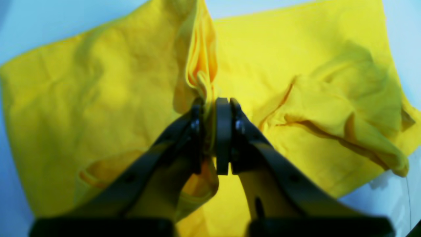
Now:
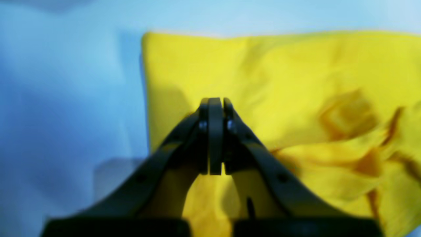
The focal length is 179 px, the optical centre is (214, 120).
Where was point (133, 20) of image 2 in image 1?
[13, 43]
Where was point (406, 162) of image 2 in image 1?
[304, 123]
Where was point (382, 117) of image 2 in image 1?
[276, 88]
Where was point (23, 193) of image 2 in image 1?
out of view
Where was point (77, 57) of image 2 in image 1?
out of view
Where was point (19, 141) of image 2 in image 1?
out of view
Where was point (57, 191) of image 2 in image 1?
out of view
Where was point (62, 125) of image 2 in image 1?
out of view
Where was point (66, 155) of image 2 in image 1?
out of view
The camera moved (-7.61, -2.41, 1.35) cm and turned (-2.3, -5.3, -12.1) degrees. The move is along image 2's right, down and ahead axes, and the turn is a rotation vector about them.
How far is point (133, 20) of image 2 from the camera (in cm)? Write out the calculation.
In image 1: (13, 43)
Lens distortion: too large to triangulate
Depth: about 15.3 cm
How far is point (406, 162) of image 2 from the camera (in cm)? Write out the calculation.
In image 1: (304, 123)
Lens distortion: too large to triangulate
Depth: about 17.3 cm
